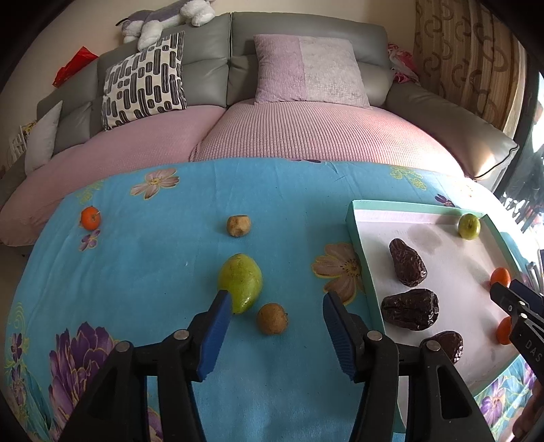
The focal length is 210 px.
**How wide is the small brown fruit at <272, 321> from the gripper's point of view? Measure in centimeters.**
2.3 cm

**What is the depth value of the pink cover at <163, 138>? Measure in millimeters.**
433 mm

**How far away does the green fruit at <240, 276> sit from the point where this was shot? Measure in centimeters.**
16.1 cm

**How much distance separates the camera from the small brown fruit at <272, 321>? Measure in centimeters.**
14.6 cm

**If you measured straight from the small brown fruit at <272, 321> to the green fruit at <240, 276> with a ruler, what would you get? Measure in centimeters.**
4.3 cm

